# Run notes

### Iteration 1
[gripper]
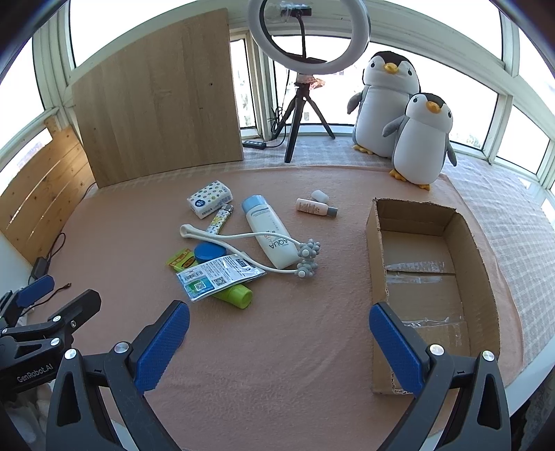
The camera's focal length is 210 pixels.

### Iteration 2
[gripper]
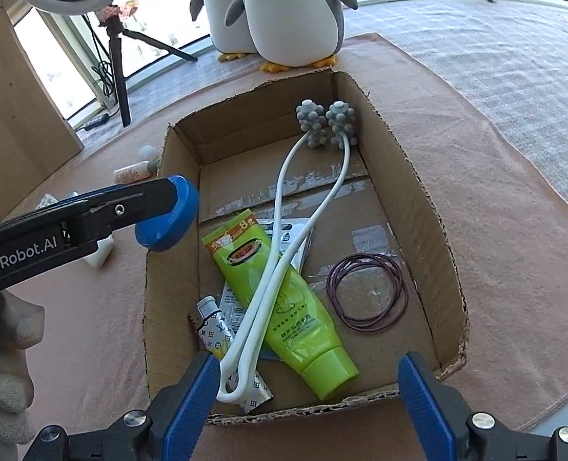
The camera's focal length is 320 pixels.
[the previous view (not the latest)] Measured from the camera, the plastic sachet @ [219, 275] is 27 centimetres away.
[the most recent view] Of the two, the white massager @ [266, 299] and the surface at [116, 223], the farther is the white massager @ [266, 299].
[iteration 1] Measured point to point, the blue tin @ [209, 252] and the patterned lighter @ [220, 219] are 7 centimetres apart.
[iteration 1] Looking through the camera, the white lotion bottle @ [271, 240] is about 31 centimetres away.
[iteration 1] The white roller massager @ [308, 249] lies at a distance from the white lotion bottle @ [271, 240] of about 6 centimetres.
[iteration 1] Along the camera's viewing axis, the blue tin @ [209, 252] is 31 centimetres out.
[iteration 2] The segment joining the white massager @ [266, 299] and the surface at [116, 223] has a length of 10 centimetres.
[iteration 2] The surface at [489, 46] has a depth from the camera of 36 centimetres.
